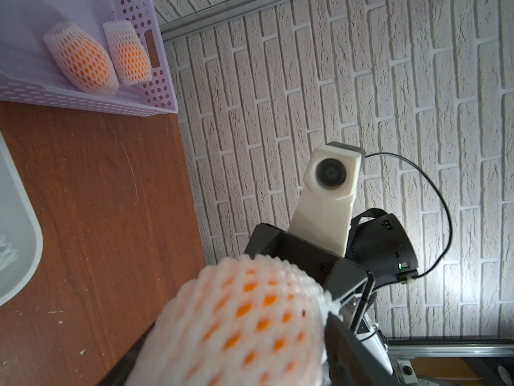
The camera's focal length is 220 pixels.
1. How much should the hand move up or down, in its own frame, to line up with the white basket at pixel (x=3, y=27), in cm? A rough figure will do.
14 cm up
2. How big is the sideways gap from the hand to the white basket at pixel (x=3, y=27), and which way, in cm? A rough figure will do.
29 cm left
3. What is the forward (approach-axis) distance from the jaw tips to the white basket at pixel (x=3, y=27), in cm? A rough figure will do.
26 cm
